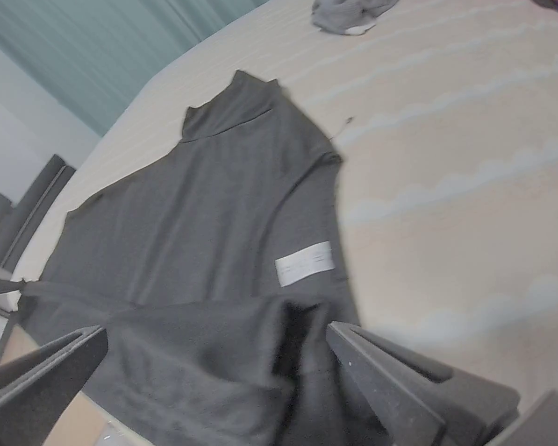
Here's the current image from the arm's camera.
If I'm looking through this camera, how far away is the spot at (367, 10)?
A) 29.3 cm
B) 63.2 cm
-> A)
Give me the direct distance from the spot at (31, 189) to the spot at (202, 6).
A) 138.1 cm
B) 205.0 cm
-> B)
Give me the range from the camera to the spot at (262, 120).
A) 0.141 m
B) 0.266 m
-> B)
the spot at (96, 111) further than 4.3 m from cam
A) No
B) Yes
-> A)
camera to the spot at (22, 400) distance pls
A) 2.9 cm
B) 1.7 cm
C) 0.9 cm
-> A)
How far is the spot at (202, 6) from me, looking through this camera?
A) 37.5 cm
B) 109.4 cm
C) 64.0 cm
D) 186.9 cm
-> B)
